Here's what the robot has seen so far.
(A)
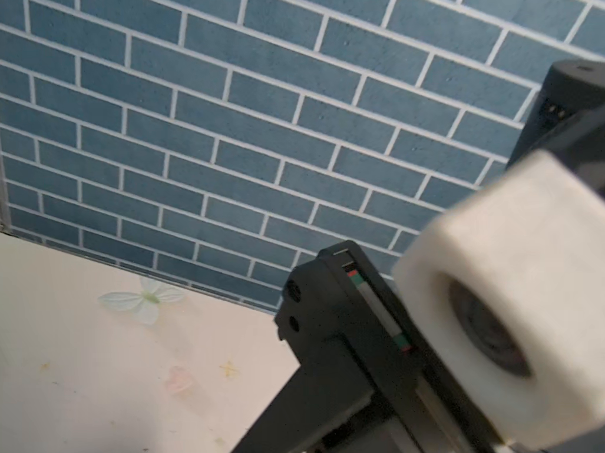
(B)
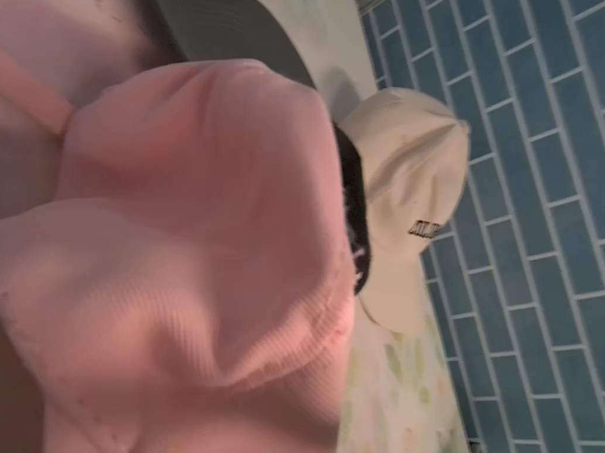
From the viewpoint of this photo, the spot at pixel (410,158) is 0.419 metres away.
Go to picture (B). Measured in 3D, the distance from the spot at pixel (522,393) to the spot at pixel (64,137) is 0.691 metres.
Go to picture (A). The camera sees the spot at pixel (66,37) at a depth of 0.476 metres.
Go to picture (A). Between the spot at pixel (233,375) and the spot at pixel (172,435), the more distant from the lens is the spot at pixel (233,375).
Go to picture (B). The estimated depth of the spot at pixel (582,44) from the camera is 0.591 metres.
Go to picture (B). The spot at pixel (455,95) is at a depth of 0.675 metres.
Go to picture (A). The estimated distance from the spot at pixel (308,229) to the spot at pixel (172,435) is 0.320 metres.
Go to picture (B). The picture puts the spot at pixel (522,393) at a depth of 0.624 metres.
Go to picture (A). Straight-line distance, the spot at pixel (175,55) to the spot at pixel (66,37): 0.134 metres.
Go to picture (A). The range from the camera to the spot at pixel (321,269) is 0.129 metres.
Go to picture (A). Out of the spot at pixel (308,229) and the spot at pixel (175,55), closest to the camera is the spot at pixel (175,55).
